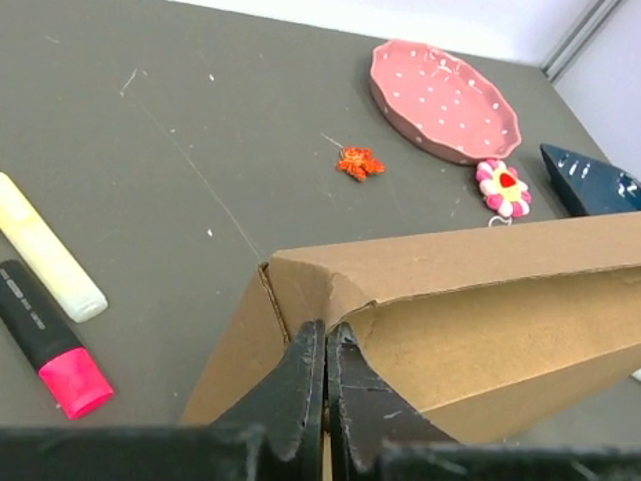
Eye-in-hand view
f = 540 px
Depth of the point at (195, 66) from the viewer?
[1] 848 millimeters [2] 515 millimeters
2
how far the point at (25, 55) from the point at (445, 459)
[1] 140 millimeters [2] 505 millimeters [3] 74 millimeters [4] 266 millimeters
2
Is the point at (319, 398) nearer the camera than the point at (564, 24), or is it the reverse?
[1] the point at (319, 398) [2] the point at (564, 24)
1
depth check: the point at (445, 459) beyond the point at (18, 179)?
[1] Yes [2] No
2
Depth reading at the point at (25, 55)?
[1] 442 millimeters [2] 226 millimeters
1
